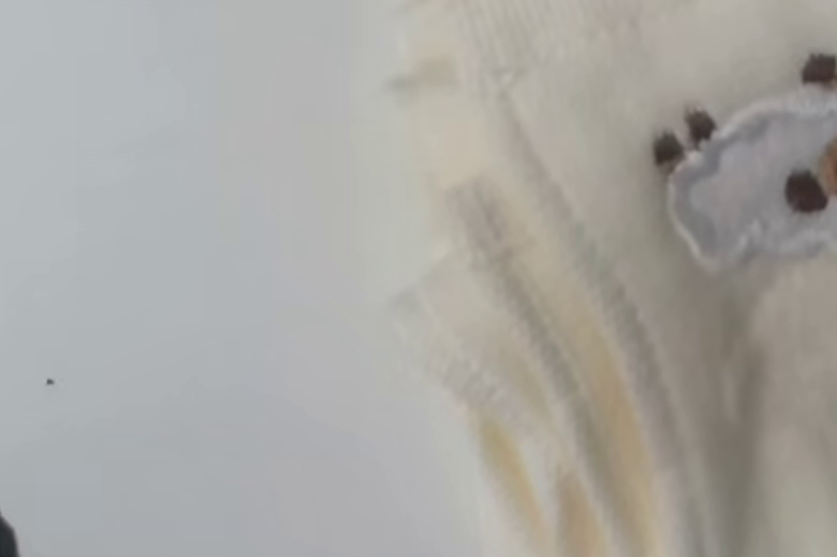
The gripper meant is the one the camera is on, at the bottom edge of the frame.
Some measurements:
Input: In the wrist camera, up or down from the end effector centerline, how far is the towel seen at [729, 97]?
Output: 1.0 cm up
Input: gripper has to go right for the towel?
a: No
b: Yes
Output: b
